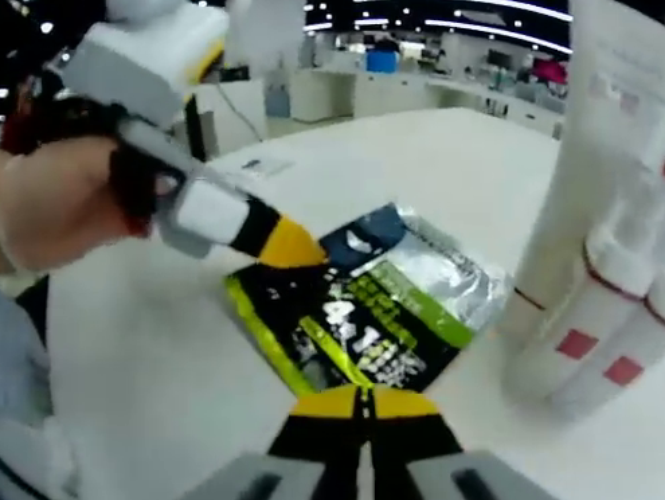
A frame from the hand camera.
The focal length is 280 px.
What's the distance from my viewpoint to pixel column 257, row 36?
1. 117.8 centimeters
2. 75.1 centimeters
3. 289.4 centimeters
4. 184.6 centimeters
3
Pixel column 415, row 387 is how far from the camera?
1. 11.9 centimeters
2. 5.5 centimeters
1
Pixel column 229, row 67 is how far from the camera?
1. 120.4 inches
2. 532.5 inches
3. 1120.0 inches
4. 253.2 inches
1
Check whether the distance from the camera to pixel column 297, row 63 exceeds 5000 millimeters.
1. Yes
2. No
2
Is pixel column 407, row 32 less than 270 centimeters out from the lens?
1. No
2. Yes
1
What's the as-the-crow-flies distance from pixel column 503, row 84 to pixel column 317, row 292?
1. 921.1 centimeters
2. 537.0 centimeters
2
